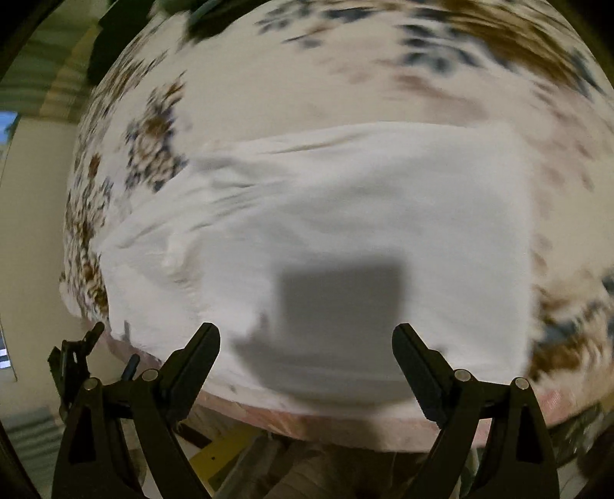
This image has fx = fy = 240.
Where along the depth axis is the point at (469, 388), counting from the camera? 5.6 cm
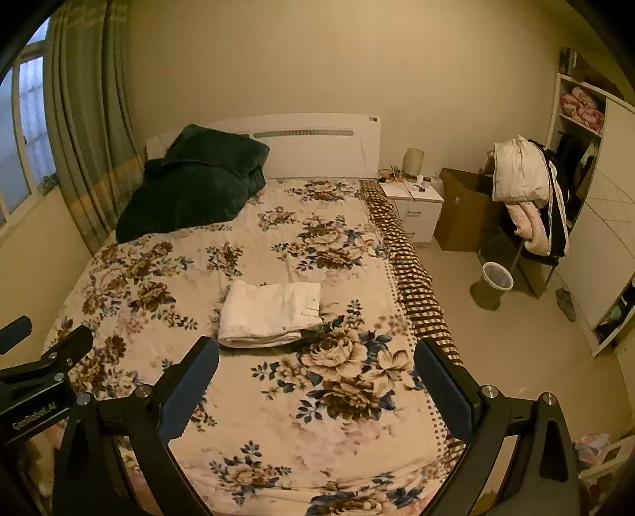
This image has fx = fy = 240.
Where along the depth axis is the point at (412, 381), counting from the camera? 56.3 cm
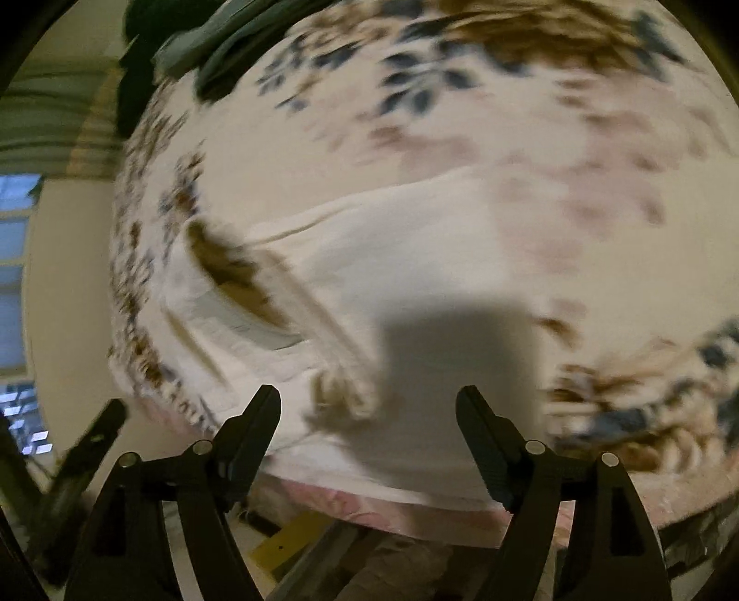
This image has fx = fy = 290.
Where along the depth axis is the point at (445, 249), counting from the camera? 15.4 cm
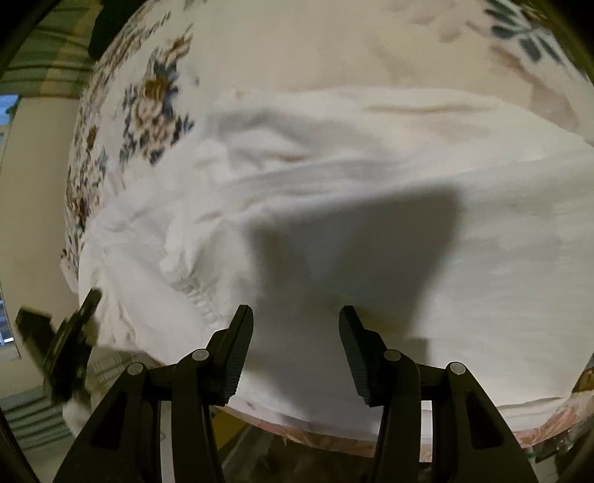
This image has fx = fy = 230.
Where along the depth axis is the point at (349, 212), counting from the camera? 10.5 cm
